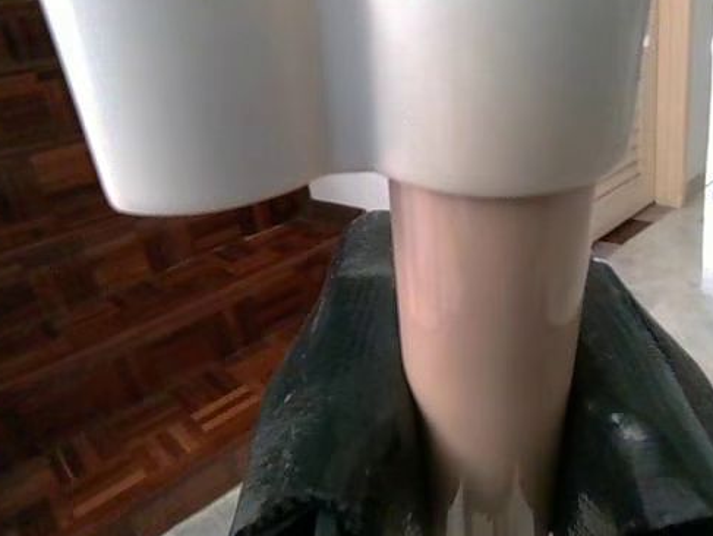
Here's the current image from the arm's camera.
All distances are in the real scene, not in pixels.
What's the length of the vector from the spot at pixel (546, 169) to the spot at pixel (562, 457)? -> ~3.6 cm
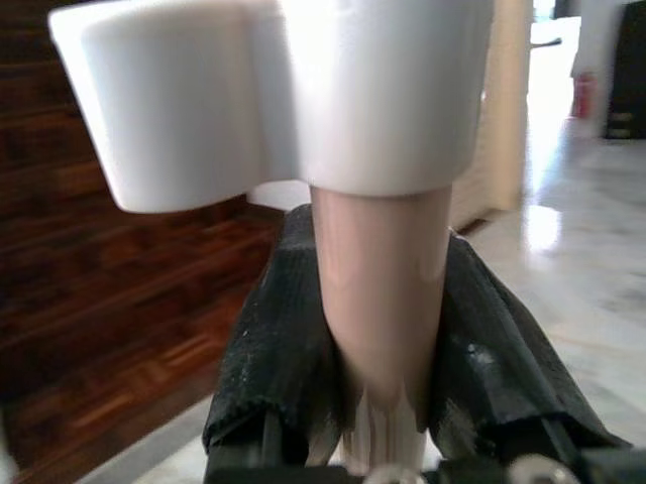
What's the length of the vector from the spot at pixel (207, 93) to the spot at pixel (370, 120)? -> ~3.0 cm
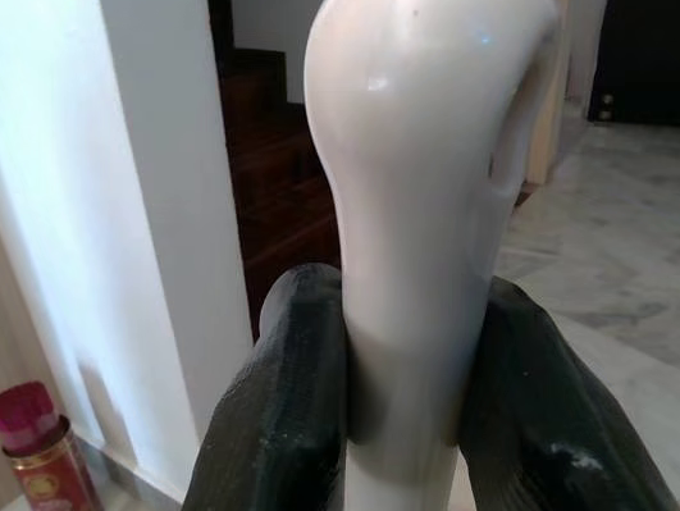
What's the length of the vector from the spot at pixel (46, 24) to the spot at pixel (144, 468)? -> ~79.2 cm
